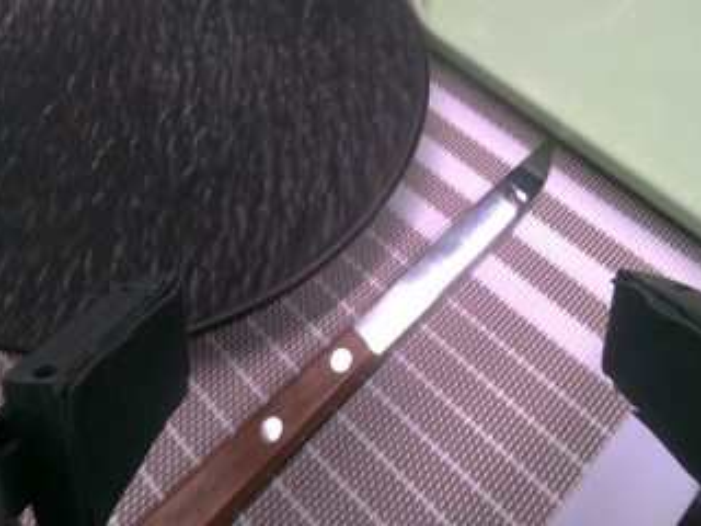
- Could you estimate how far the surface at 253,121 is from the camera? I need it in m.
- around 0.178 m
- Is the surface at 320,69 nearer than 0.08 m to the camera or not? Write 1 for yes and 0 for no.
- 0
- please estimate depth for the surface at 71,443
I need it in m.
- around 0.056 m
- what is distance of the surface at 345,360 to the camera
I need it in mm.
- around 144 mm
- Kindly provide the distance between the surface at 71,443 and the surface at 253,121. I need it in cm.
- around 14.2 cm
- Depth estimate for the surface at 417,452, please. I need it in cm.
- around 13.9 cm
